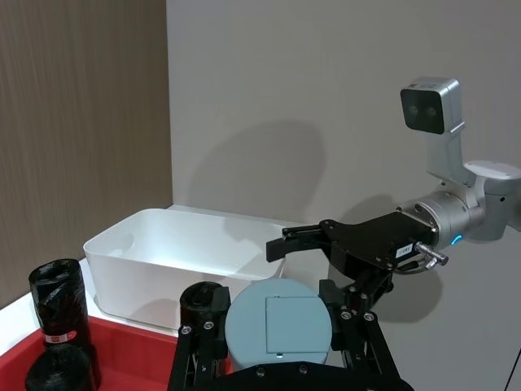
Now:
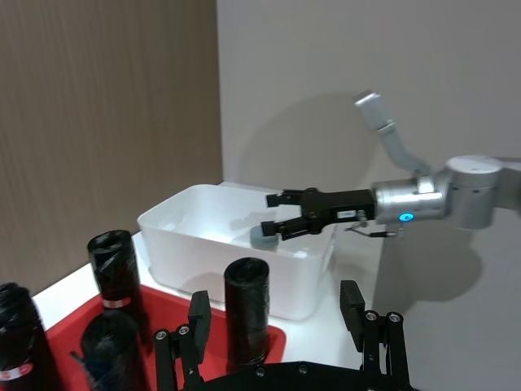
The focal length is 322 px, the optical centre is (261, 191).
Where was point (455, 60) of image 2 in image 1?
[387, 95]
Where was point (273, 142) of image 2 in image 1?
[223, 166]
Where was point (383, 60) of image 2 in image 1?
[326, 92]
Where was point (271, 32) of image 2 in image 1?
[222, 61]
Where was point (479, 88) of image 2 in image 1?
hidden
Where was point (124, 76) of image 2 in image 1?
[70, 98]
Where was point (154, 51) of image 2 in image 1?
[103, 74]
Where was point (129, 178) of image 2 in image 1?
[73, 203]
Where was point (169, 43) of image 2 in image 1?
[119, 66]
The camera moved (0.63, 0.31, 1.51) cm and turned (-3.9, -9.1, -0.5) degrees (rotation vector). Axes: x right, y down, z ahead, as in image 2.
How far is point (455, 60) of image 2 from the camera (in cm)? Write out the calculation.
Match in image 1: (387, 95)
Lens distortion: small
Without the rotation = (387, 95) rotated by (3.9, 9.1, 0.5) degrees = (456, 63)
Parallax in y = 63 - 60 = 3 px, too small to triangulate
Depth by eye ≈ 68.2 cm
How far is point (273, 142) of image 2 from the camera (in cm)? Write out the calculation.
Match in image 1: (223, 166)
Lens distortion: small
Without the rotation = (223, 166) rotated by (3.9, 9.1, 0.5) degrees = (275, 144)
Parallax in x = 275 - 273 = 2 px, too small to triangulate
Depth by eye ≈ 90.8 cm
